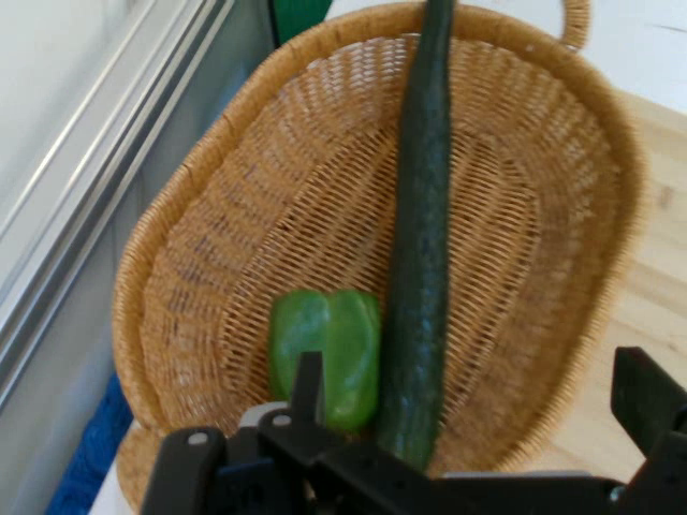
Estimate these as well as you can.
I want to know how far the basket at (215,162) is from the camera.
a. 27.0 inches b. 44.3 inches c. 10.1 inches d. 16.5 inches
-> d. 16.5 inches
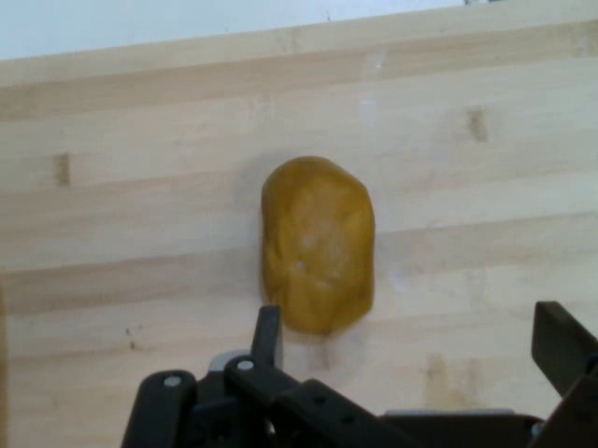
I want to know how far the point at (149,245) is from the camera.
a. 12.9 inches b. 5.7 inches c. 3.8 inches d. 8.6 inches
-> a. 12.9 inches
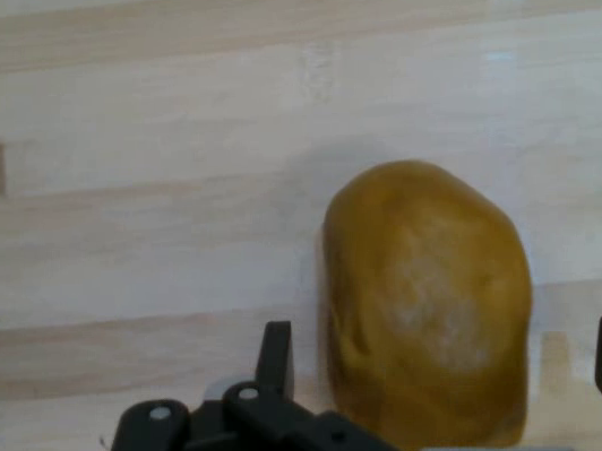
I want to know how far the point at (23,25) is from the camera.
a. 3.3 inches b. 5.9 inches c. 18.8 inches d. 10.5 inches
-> d. 10.5 inches
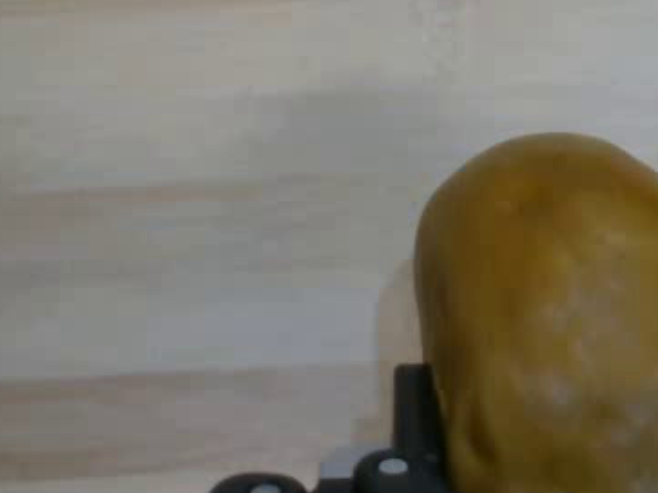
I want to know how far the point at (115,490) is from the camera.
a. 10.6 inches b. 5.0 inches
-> a. 10.6 inches
